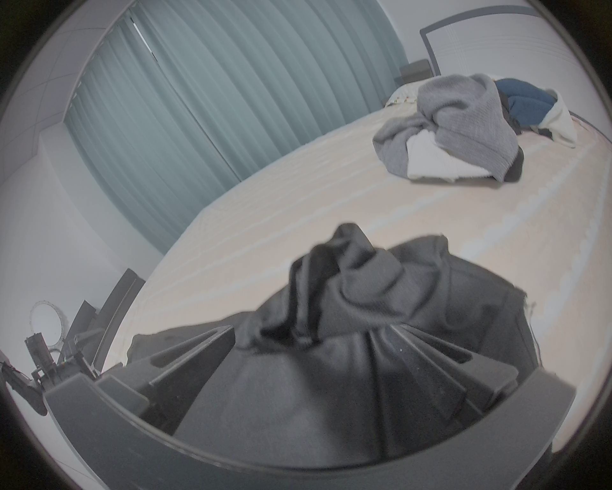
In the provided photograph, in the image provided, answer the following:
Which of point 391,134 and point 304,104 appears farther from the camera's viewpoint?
point 304,104

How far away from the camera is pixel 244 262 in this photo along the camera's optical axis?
0.254 m

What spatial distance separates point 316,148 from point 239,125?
82.2cm

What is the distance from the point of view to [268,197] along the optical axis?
436 millimetres

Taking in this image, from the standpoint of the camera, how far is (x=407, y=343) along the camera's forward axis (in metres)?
0.066

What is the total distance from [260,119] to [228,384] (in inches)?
55.17

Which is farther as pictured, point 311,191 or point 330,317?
point 311,191

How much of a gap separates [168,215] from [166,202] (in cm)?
18.0

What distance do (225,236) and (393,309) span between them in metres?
0.397

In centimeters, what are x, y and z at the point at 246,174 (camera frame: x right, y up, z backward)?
(-49.4, 58.3, -127.1)

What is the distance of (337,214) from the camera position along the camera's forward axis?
224 mm

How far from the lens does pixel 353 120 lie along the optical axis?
1.063 metres

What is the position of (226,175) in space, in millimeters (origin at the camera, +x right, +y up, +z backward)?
(-668, 591, -1260)

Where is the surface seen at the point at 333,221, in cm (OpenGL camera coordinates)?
(3.7, 3.1, -21.6)

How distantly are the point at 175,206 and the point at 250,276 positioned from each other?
5.931 feet

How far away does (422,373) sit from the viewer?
0.052m

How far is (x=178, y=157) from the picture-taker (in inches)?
43.83

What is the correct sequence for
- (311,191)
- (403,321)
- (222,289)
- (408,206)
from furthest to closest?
1. (311,191)
2. (222,289)
3. (408,206)
4. (403,321)

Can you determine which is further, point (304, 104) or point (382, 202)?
point (304, 104)

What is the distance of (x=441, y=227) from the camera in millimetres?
129

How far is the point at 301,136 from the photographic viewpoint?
1.112m

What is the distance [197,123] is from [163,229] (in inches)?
51.48

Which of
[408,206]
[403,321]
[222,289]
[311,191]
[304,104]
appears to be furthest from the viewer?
[304,104]
